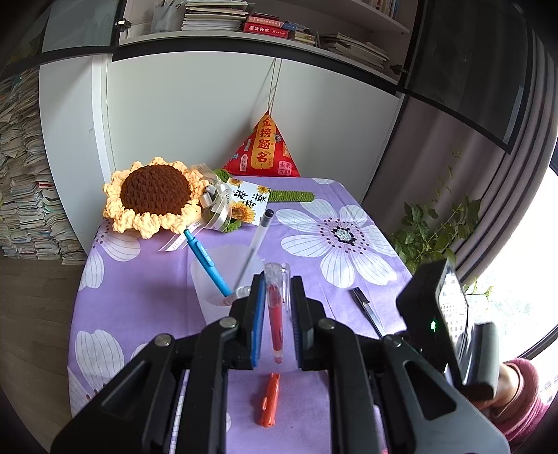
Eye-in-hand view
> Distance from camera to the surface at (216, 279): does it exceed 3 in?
Yep.
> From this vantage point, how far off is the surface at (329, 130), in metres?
Around 0.704 m.
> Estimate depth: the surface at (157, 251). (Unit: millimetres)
Around 298 mm.
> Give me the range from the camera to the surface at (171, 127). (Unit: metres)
Around 0.533 m.
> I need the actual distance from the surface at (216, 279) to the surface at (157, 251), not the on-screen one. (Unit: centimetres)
Around 16.1 cm.
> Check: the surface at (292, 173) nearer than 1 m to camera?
Yep.
